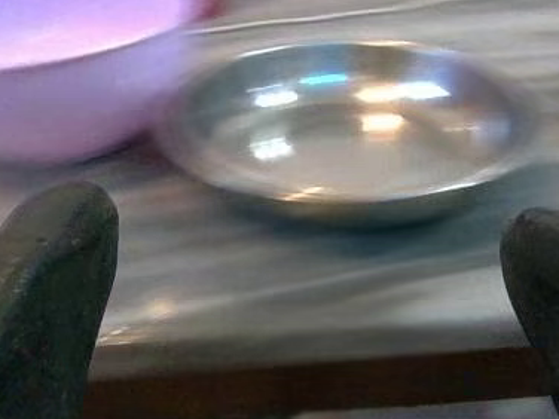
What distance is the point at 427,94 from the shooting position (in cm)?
29.1

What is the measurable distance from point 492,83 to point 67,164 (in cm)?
19.4

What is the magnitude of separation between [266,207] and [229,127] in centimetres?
7.5

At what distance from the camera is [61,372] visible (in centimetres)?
7.7

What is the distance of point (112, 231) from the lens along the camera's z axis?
0.323 ft

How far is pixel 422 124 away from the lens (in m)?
0.28

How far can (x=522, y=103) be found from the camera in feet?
0.82

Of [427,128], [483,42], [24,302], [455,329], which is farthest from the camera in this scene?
[483,42]

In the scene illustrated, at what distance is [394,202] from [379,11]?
0.31 meters

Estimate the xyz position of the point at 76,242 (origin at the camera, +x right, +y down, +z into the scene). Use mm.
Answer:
(-27, 4, 80)

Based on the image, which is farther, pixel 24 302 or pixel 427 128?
pixel 427 128

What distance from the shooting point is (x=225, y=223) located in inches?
9.36

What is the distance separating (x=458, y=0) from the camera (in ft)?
1.61

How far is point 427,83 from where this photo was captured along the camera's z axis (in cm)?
29.2

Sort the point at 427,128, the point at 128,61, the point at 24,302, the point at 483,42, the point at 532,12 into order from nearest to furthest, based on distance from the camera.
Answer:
the point at 24,302 < the point at 128,61 < the point at 427,128 < the point at 483,42 < the point at 532,12

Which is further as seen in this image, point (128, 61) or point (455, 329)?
point (128, 61)

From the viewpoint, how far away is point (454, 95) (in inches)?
11.09

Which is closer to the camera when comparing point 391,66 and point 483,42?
point 391,66

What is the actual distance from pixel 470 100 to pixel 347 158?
0.207 feet

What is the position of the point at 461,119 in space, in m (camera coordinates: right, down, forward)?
(0.083, -0.041, 0.274)

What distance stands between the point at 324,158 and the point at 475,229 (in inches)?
2.95

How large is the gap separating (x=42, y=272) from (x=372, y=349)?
0.15 metres

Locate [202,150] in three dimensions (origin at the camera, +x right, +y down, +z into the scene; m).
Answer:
(-0.033, -0.025, 0.256)
